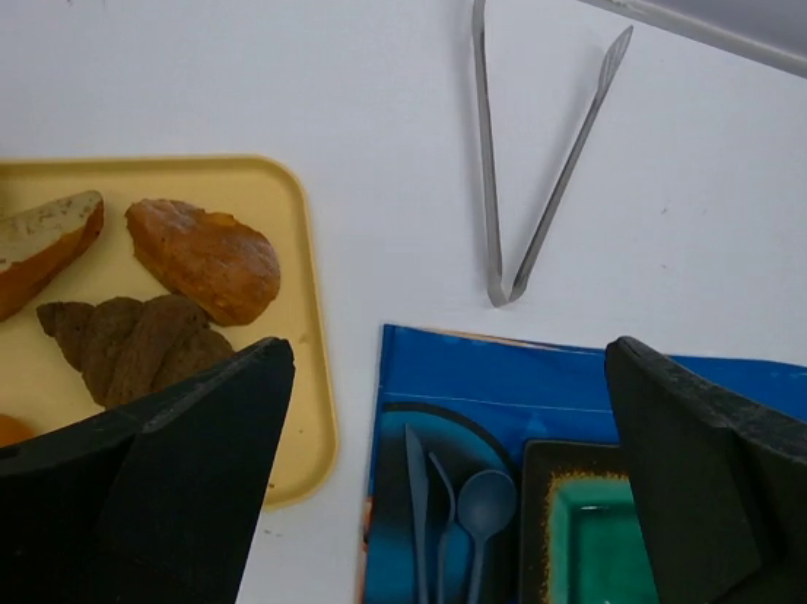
Prompt: If the gripper's shell got scuffed by the orange-tan oval roll, which side, right or left in the camera's view, would the scuff least likely be on?
Response: Right.

Prompt: Would the orange-tan oval roll be left of centre in a horizontally flipped copy of this image?
Response: No.

